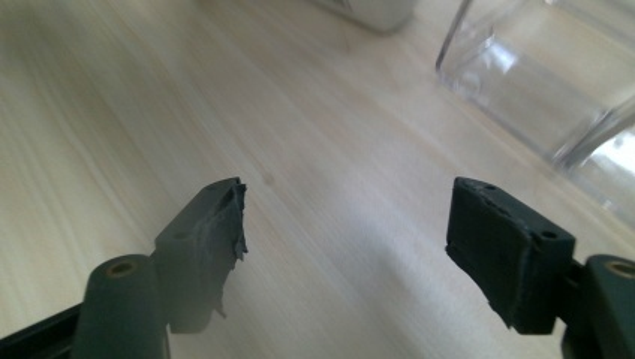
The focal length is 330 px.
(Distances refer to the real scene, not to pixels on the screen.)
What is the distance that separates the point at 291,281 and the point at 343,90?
108 mm

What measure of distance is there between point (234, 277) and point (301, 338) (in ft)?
0.130

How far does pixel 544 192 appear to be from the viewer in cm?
15.7

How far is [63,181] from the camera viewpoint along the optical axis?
16.8cm

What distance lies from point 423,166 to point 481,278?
87mm

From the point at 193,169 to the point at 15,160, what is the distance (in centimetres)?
9.8

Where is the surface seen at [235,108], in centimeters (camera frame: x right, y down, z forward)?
(-4.6, -4.0, 18.3)

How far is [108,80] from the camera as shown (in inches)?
7.67

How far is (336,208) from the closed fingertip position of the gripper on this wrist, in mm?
46

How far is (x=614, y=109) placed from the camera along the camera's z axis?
6.84 inches

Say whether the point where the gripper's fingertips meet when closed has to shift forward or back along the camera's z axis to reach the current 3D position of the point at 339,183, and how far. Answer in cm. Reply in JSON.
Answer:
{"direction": "forward", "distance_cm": 5.0}

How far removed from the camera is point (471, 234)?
8.8cm

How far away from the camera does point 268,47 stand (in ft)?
0.658

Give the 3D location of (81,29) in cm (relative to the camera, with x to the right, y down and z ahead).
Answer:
(-15.5, -9.9, 21.3)

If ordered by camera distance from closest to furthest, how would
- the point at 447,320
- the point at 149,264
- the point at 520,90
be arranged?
the point at 149,264
the point at 447,320
the point at 520,90

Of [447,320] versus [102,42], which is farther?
[102,42]

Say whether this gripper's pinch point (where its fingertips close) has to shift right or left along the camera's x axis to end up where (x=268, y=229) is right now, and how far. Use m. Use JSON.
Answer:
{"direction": "left", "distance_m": 0.032}

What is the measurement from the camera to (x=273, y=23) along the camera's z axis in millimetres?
209

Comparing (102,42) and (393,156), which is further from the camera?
(102,42)

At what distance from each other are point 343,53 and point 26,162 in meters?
0.186

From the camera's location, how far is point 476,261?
86mm

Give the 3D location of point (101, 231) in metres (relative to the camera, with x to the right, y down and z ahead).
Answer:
(-0.104, 0.025, 0.156)

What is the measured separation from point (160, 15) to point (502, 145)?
0.226 m

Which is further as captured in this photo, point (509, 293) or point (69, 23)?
point (69, 23)

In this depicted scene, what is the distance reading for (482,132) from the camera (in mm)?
171

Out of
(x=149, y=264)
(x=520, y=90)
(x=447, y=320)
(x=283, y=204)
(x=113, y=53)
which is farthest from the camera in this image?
(x=113, y=53)

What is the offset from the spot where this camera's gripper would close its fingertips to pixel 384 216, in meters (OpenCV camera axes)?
(0.023, 0.011, 0.043)
